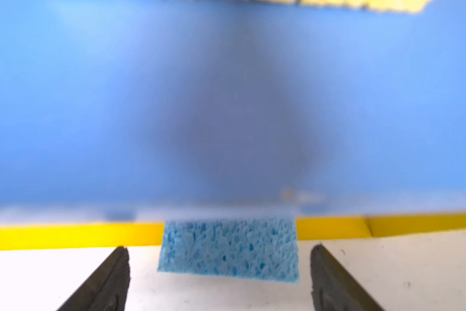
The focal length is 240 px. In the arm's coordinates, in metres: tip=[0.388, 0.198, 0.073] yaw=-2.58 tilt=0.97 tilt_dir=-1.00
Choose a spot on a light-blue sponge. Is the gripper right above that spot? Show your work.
Light-blue sponge: at (229, 257)
Where the gripper would land: (222, 259)
Gap right in the image ≈ 0.004 m
Gap up in the image ≈ 0.001 m
Image right, in the arm's axes = (cos(yaw), sin(yaw)) = (cos(-2.58), sin(-2.58)) = (-0.846, -0.533)
Image up, in the arm's axes = (-sin(yaw), cos(yaw)) = (0.533, -0.846)
Move = gap right × image right + gap up × image up = 0.004 × (-0.846, -0.533) + 0.001 × (0.533, -0.846) = (-0.003, -0.003) m
Goal = tip + move = (0.388, 0.198) + (-0.003, -0.003) = (0.385, 0.195) m
Distance to move = √((-0.003)² + (-0.003)²) = 0.004 m
Lined up (within 0.02 m)? 0.004 < 0.02, so yes
